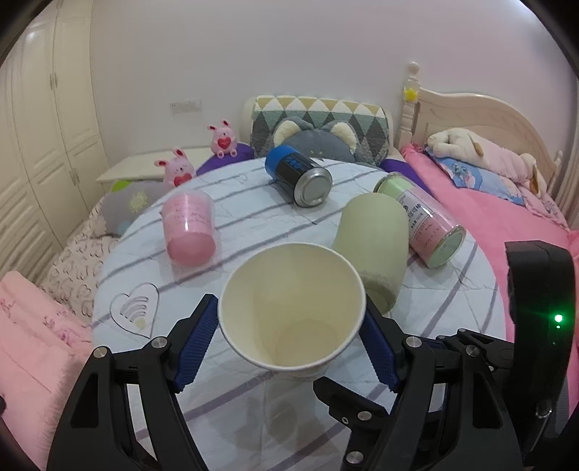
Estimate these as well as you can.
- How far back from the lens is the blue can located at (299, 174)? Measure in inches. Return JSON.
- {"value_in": 11.5}
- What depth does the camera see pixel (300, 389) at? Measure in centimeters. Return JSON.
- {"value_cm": 13.8}
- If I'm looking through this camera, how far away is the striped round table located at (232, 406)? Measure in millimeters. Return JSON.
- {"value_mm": 124}
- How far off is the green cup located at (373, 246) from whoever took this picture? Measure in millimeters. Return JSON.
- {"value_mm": 167}
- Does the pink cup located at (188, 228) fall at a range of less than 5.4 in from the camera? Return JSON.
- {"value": false}
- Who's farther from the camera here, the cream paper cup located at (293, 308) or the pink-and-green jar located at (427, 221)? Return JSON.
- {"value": "pink-and-green jar"}
